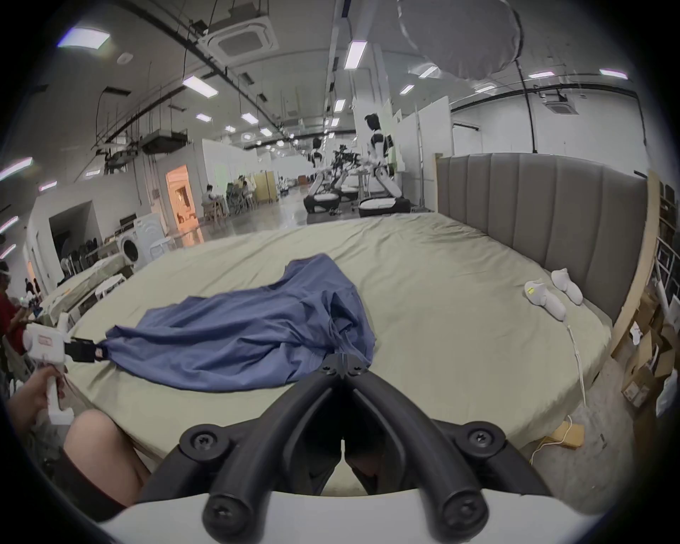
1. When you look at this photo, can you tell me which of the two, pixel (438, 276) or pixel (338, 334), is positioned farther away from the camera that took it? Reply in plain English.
Depth comparison of pixel (438, 276) and pixel (338, 334): the farther is pixel (438, 276).
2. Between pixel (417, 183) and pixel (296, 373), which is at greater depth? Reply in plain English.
Between pixel (417, 183) and pixel (296, 373), the more distant from the lens is pixel (417, 183).
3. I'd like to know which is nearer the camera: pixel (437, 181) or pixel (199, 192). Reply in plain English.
Out of pixel (437, 181) and pixel (199, 192), closest to the camera is pixel (437, 181).
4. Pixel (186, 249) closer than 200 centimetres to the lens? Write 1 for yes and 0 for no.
1
